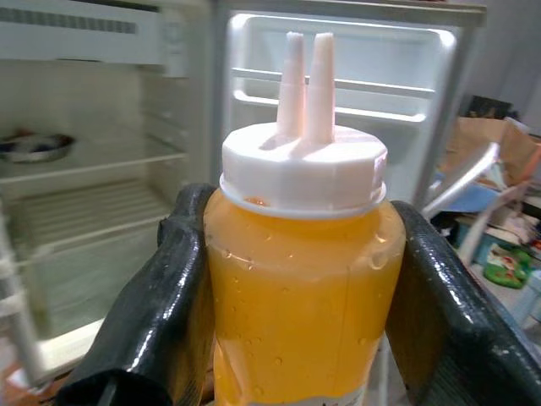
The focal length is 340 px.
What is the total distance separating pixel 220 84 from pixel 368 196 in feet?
2.086

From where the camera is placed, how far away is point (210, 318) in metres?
0.074

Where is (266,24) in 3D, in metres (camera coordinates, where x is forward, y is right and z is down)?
(0.586, -0.006, -0.304)

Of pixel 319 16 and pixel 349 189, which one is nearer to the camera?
pixel 349 189

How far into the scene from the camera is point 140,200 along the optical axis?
89.2cm

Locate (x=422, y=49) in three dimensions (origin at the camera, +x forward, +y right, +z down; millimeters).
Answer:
(546, 246, -242)

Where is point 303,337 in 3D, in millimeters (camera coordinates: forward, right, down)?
(69, 7, 28)

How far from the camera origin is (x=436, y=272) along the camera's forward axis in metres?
0.064

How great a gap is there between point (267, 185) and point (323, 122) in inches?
0.63

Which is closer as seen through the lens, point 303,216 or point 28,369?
point 303,216

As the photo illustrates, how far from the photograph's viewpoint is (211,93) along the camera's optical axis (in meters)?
0.683

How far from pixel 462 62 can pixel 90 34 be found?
0.629 meters

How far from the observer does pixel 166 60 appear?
0.694m

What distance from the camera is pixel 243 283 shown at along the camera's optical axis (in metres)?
0.066

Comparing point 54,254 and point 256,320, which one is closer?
point 256,320

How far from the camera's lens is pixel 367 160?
0.063 m

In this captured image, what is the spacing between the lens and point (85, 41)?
1.974ft

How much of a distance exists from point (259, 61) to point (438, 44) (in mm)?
294

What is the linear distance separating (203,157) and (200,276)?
2.346 ft

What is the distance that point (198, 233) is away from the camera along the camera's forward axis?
7.0 centimetres

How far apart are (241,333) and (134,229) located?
2.585 ft
